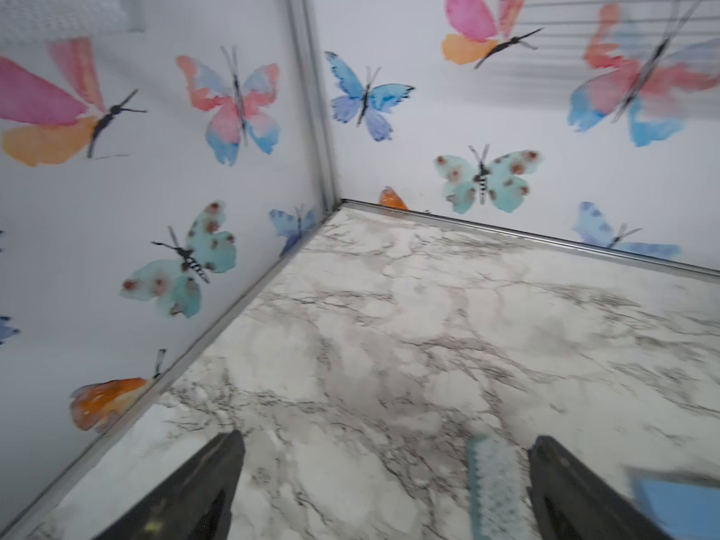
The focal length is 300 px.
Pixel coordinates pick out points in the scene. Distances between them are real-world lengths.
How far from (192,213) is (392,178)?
305 millimetres

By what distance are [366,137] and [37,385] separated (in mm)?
474

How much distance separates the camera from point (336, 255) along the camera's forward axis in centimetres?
45.5

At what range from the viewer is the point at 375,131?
18.98 inches

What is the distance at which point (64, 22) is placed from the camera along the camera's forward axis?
257 mm

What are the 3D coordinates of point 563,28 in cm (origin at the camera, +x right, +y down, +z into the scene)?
(21.7, -24.1, 31.2)

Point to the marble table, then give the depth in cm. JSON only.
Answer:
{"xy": [411, 327], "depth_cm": 34.3}

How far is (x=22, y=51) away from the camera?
0.243 m

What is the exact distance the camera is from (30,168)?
261mm

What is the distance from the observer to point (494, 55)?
1.162 feet

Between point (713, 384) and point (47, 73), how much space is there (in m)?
0.622

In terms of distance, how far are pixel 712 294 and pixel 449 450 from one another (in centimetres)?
37.2

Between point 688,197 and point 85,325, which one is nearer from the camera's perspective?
point 85,325

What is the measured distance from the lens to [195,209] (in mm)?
389

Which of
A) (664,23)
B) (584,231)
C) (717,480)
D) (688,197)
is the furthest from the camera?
(584,231)

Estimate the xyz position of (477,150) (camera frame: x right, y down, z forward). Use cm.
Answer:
(17.0, -16.1, 42.8)

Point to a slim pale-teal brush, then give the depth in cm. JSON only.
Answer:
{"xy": [495, 486], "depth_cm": 21.4}

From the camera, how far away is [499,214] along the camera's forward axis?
0.470 m

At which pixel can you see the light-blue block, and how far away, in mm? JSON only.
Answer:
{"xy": [692, 510], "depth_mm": 189}
